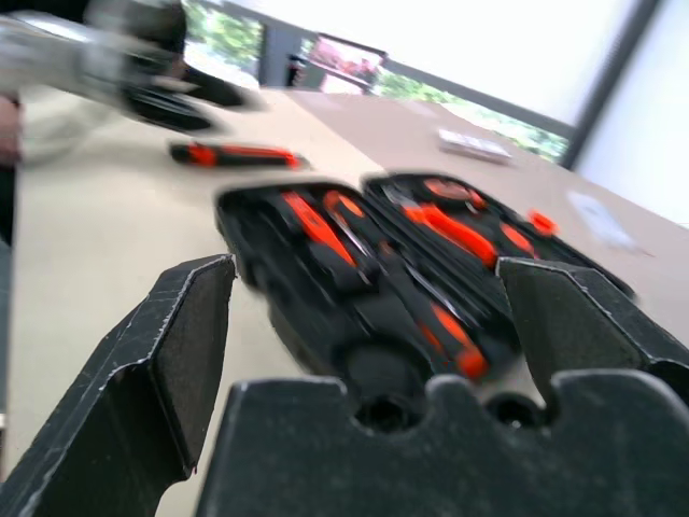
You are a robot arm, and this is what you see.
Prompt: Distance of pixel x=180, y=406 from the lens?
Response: 65 millimeters

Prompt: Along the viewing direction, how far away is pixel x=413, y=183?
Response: 455 millimeters

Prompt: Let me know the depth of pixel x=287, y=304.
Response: 268 millimeters

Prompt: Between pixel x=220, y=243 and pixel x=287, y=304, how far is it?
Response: 113 millimeters

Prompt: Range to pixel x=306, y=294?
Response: 289 millimeters

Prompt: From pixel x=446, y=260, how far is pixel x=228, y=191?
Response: 187 millimeters

